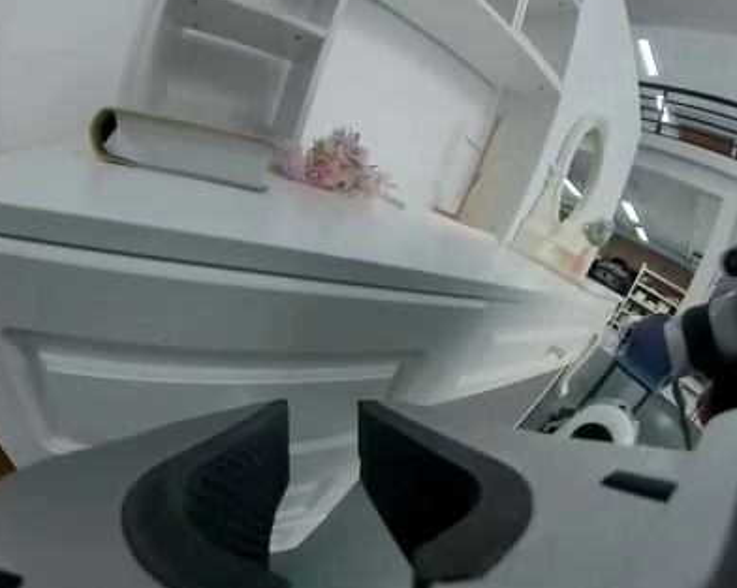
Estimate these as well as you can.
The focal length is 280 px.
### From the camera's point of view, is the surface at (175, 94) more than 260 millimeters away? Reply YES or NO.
YES

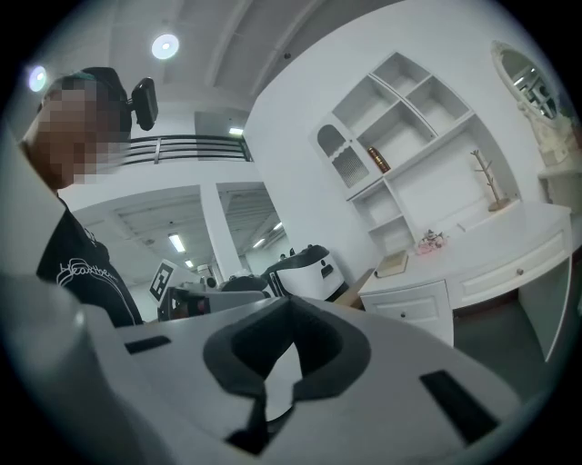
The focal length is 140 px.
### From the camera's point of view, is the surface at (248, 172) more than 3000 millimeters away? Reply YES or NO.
NO

